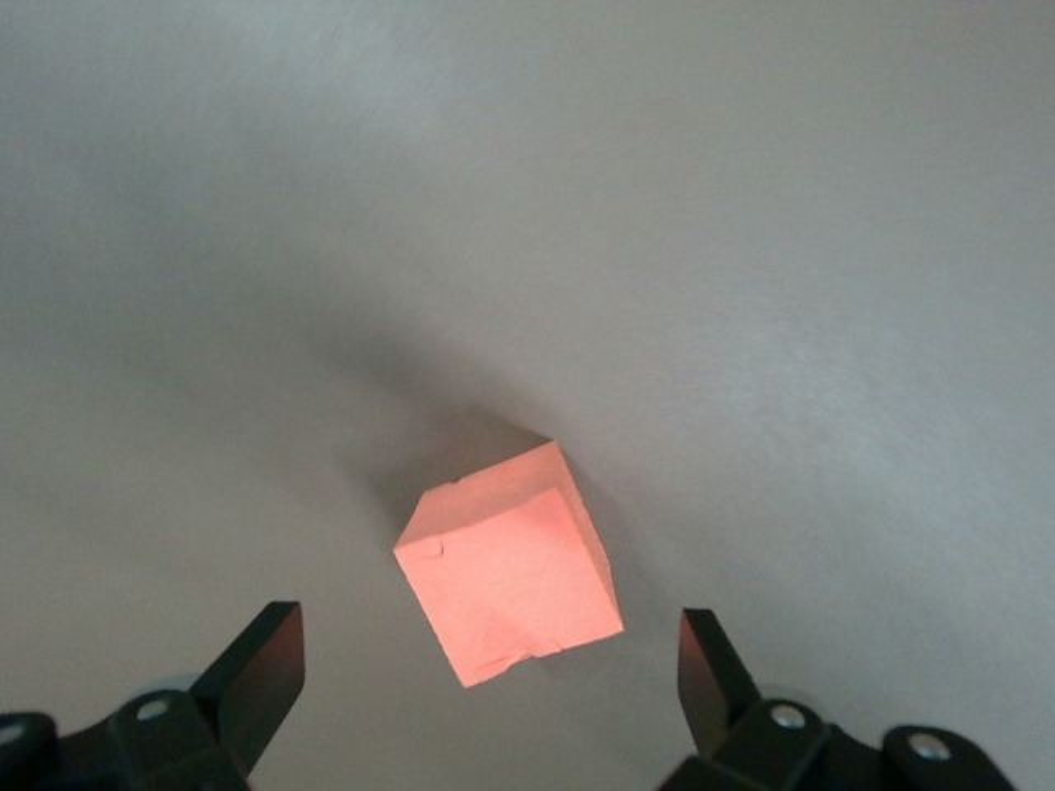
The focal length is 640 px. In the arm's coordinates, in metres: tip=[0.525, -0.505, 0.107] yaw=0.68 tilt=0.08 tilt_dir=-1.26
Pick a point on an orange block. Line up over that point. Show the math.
Orange block: at (508, 561)
Where the gripper would land: (506, 563)
Gap right in the picture ≈ 0.001 m
Gap up in the picture ≈ 0.001 m
Picture right, in the arm's axes = (cos(yaw), sin(yaw)) = (cos(0.68), sin(0.68)) = (0.778, 0.629)
Picture up, in the arm's axes = (-sin(yaw), cos(yaw)) = (-0.629, 0.778)
Move = gap right · picture right + gap up · picture up = 0.001 · (0.778, 0.629) + 0.001 · (-0.629, 0.778) = (0.000, 0.001) m
New position = tip + move = (0.525, -0.505) + (0.000, 0.001) = (0.525, -0.504) m
Distance to move = √(0.000² + 0.001²) = 0.001 m
Lined up to begin with (within 0.02 m)? 0.001 < 0.02, so yes
